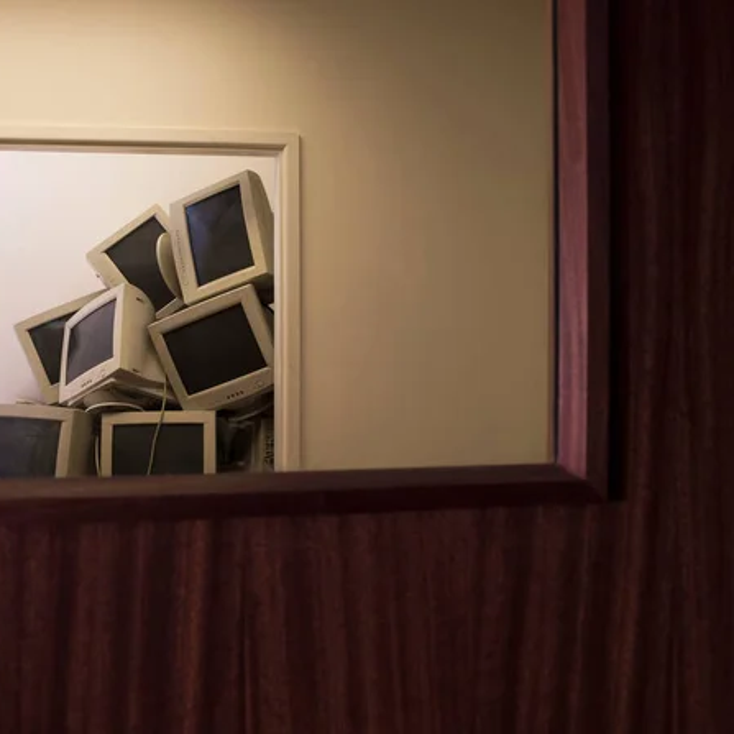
1. Work out how far the white door frame at (127, 143) is from the crt monitor at (224, 237). Answer in feet.
1.7
2. How far off is the white cable at (158, 431) from whoever took this picture, in feet?
10.6
3. What is the distance between the camera and the plastic monitor housing at (253, 230), in feet?
10.7
4. Pick the farther one: the spot at (376, 573) or the white door frame at (127, 143).
white door frame at (127, 143)
